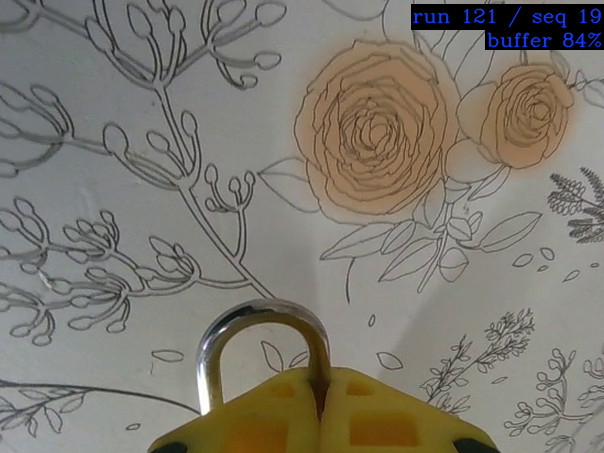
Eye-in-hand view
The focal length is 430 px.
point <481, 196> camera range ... 4.3 in
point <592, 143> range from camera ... 4.5 in
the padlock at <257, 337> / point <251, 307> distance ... 0.3 in
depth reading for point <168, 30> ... 3.1 in
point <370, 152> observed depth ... 3.8 in
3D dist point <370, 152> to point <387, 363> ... 2.3 in
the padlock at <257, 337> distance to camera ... 4.0 in
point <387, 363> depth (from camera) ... 4.6 in
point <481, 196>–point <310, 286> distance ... 1.9 in
